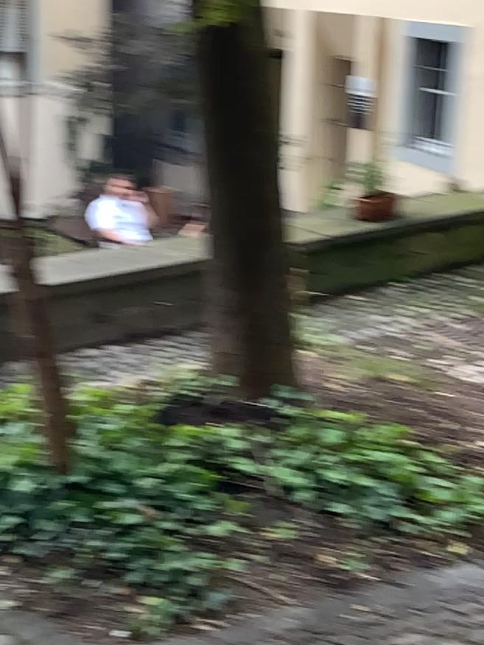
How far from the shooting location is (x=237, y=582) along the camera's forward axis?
3474mm

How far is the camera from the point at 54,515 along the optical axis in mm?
3720

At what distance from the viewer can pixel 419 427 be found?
4589mm

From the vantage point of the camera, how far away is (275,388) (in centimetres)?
473

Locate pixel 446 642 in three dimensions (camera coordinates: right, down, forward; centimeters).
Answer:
(54, 84, 317)

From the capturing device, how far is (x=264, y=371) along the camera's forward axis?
470 cm

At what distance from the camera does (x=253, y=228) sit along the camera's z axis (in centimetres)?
443

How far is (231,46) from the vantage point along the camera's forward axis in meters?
3.94

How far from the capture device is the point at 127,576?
3.49 metres

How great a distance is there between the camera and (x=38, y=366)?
3.86 m
